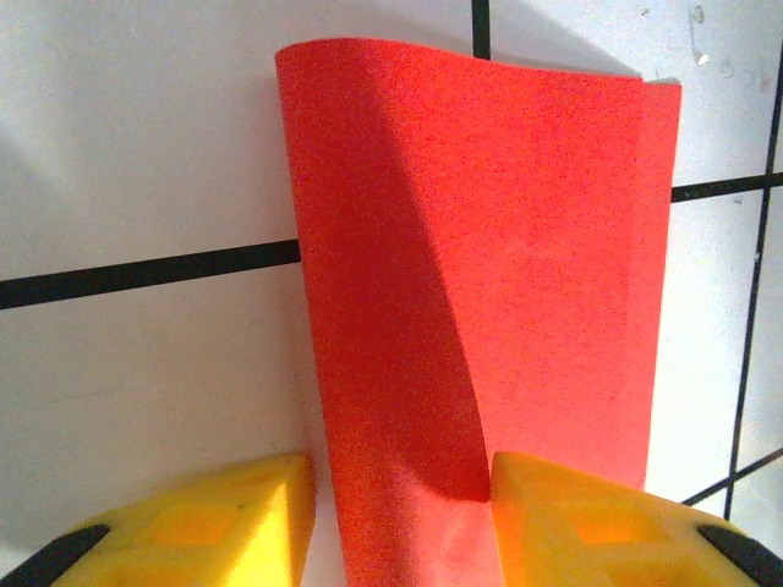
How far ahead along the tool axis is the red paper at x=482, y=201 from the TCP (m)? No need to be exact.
~0.02m
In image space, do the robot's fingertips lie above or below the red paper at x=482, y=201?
below
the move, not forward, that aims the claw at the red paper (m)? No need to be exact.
right: 0.02m and up: 0.05m
